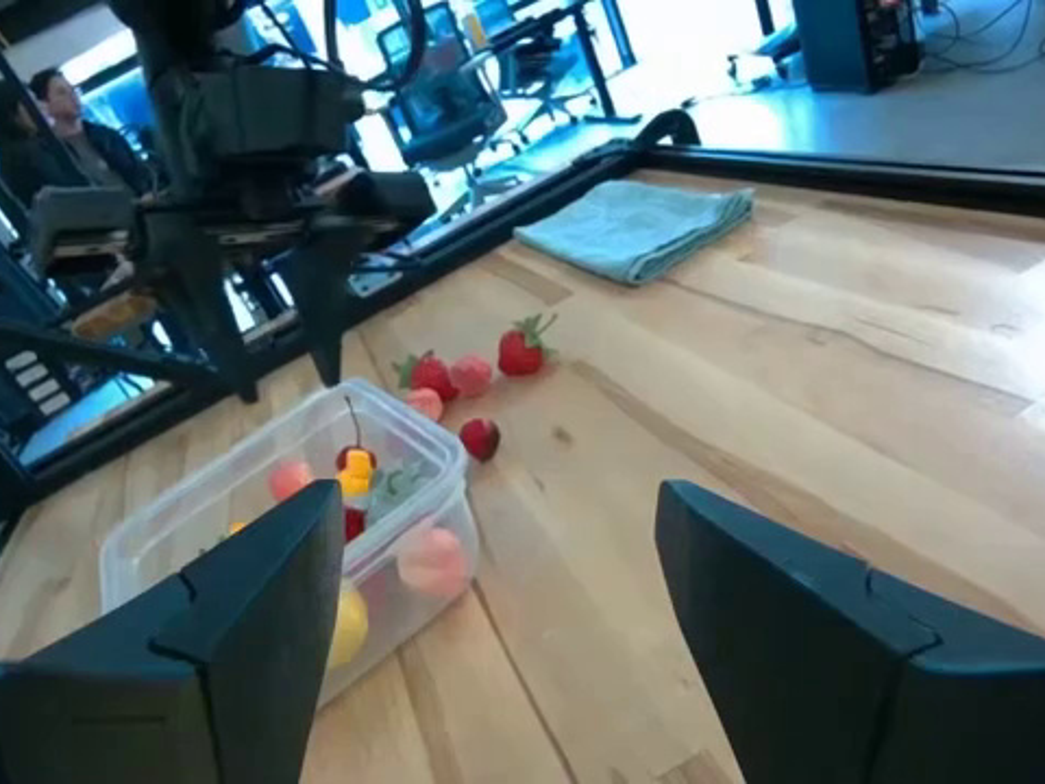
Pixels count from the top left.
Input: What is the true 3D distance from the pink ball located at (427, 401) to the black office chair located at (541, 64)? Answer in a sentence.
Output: The segment joining the pink ball located at (427, 401) and the black office chair located at (541, 64) has a length of 359.6 centimetres.
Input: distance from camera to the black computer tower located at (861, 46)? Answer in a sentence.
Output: The z-distance from the camera to the black computer tower located at (861, 46) is 298.2 centimetres.
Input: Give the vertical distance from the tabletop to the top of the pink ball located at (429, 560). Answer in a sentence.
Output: Measured up from the tabletop, the highest point of the pink ball located at (429, 560) is at 4.9 centimetres.
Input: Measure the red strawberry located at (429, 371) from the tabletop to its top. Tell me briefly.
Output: The red strawberry located at (429, 371) stands 2.8 centimetres high.
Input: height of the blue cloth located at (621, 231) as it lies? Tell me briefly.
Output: The blue cloth located at (621, 231) stands 1.5 centimetres high.
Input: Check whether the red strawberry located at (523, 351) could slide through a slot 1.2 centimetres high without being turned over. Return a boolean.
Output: False
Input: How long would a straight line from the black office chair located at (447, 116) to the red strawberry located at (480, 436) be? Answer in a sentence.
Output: Measured point to point, the black office chair located at (447, 116) and the red strawberry located at (480, 436) are 332.5 centimetres apart.
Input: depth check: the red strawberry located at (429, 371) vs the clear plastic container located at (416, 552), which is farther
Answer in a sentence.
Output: From the camera's viewpoint, the farther of the red strawberry located at (429, 371) and the clear plastic container located at (416, 552) is the red strawberry.
